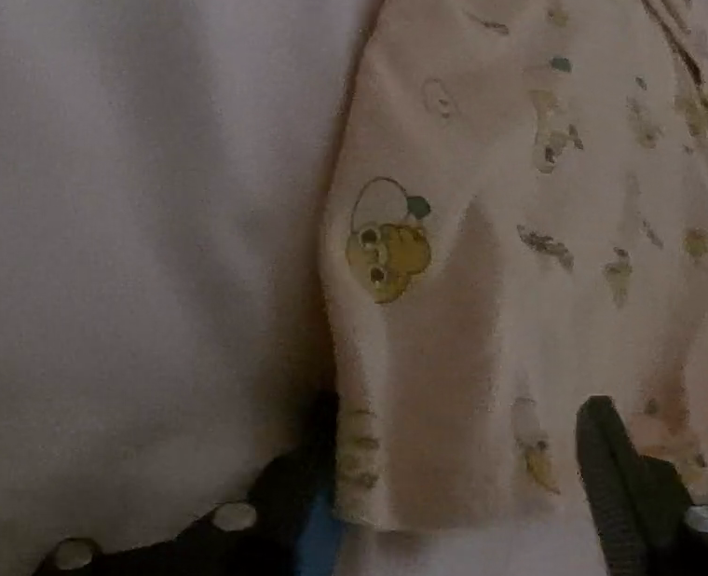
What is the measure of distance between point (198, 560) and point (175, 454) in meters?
0.024

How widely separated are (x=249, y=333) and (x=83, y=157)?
1.74 inches

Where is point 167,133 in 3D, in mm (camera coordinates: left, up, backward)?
(35, 27, -99)

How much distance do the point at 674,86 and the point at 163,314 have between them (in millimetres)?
326

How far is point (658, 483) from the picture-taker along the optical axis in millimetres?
80

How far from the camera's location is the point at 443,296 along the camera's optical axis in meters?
0.131

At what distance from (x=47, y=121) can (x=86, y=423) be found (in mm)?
48

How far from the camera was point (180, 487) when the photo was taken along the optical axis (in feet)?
0.312

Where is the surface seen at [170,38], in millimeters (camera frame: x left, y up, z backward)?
(37, 46, -99)

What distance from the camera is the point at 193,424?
0.098 metres

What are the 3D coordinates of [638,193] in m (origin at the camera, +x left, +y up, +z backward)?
(-0.122, 0.041, -0.226)

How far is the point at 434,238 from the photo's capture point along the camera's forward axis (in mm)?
133

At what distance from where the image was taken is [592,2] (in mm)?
219

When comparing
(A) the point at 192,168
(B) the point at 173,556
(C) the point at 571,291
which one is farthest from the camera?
(C) the point at 571,291

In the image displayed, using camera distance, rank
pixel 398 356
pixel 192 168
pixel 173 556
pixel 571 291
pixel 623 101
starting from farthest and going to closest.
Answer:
1. pixel 623 101
2. pixel 571 291
3. pixel 398 356
4. pixel 192 168
5. pixel 173 556

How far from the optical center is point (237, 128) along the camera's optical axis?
0.109 m

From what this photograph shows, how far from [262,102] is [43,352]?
6.4 cm

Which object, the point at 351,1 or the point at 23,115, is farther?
the point at 351,1

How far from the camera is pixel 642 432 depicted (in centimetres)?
21.1

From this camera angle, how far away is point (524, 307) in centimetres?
14.8

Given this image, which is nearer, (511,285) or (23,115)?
(23,115)

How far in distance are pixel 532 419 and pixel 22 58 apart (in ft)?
0.468

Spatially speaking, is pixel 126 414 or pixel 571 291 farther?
pixel 571 291
